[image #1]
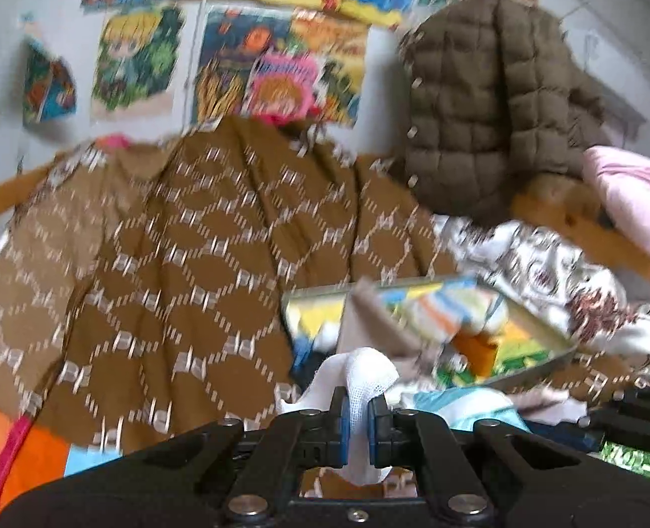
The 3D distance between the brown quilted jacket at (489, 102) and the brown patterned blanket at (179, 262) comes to 80.0 centimetres.
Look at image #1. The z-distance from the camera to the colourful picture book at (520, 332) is 51.9 centimetres.
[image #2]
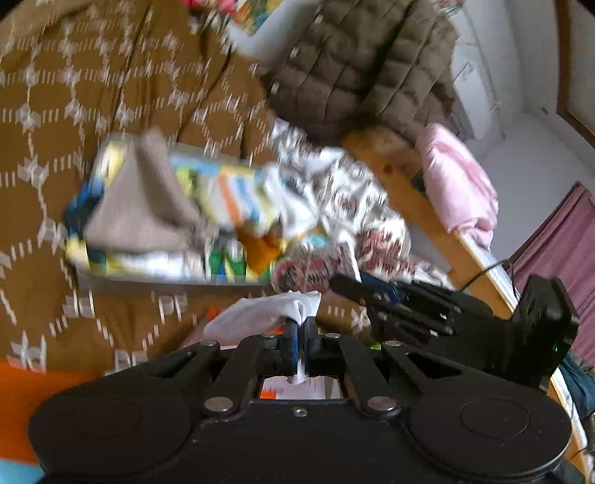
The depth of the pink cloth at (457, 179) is 55.2 centimetres.
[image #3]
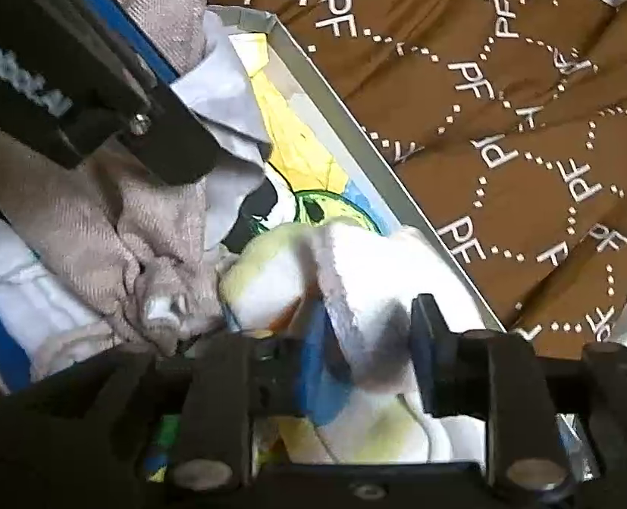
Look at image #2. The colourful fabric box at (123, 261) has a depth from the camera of 22.1 centimetres.
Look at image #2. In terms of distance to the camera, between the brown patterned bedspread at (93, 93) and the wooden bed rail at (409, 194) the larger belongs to the wooden bed rail.
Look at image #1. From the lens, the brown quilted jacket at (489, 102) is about 81.2 centimetres away.
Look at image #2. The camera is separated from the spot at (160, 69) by 36.6 centimetres.
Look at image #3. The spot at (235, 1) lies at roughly 35.9 centimetres from the camera.
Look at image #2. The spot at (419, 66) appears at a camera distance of 56.4 centimetres.
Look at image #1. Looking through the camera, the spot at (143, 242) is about 50.2 centimetres away.
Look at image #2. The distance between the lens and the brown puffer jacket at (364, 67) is 66.2 centimetres.
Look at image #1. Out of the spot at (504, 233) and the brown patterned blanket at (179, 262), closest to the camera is the brown patterned blanket at (179, 262).
